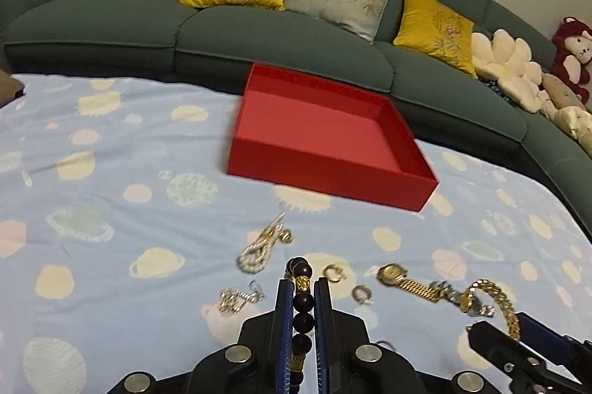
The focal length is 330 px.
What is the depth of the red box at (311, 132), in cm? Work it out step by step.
Real span ≈ 25.8 cm
Edge pixels: (237, 117), (422, 156)
Span in the image = √((422 − 237)² + (156 − 117)²) = 189 px
Depth = focal length × real span ÷ span in the image = 330 × 25.8 ÷ 189 = 45.0 cm
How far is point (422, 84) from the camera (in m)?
1.027
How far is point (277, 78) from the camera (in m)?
0.500
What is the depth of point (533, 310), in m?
0.319
